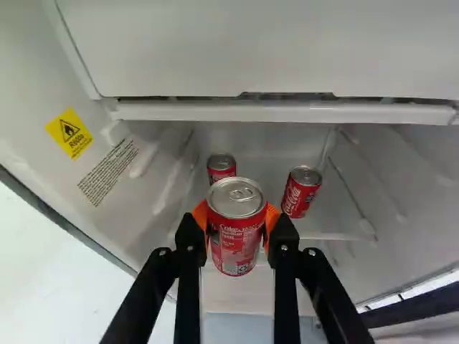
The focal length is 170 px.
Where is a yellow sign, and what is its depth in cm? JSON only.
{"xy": [66, 128], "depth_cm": 13.5}
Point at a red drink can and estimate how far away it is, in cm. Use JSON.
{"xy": [220, 164], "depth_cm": 33.2}
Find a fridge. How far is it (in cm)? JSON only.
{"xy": [341, 89], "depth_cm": 14.4}
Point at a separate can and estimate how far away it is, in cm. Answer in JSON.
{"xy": [303, 184], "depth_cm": 29.0}
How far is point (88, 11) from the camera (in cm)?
10.7
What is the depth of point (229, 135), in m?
0.483
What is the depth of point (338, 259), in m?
0.439
